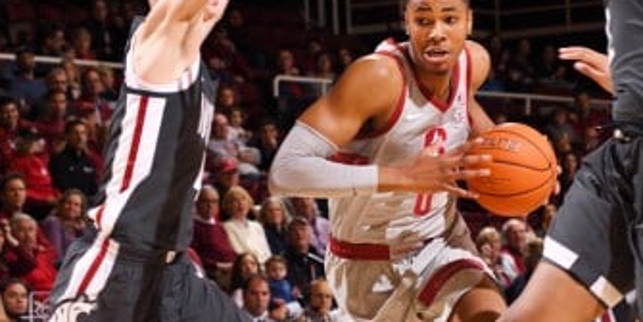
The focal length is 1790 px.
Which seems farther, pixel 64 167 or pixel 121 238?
pixel 64 167

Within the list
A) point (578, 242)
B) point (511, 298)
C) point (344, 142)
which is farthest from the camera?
point (511, 298)

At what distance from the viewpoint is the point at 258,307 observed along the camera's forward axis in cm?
1209

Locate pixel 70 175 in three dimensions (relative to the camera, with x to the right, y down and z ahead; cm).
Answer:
(-186, 11, 1342)

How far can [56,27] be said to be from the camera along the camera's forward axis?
1749 centimetres

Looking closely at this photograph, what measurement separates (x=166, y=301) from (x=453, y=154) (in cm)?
105

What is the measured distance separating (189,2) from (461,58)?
4.86 ft

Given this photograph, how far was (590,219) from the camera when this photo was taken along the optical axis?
5065 mm

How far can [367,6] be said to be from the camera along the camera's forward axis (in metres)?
25.1

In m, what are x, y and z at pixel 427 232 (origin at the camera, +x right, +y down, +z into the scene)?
(0.37, 0.25, 6.28)

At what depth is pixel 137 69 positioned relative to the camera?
17.5 ft

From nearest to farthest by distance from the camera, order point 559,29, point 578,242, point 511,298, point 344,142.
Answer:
point 578,242
point 344,142
point 511,298
point 559,29

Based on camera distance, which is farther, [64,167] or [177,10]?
[64,167]

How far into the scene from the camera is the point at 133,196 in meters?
5.34

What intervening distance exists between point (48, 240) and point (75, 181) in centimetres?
100

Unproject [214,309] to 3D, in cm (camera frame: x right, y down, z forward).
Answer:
(-33, 46, 553)

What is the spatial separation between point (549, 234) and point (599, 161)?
27 centimetres

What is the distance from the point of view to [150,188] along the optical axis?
5354 millimetres

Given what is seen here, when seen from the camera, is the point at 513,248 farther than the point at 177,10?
Yes

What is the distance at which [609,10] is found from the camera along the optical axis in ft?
16.6

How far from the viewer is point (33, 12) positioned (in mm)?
18400

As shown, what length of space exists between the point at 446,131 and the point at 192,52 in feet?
4.03

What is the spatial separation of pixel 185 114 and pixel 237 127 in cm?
1012
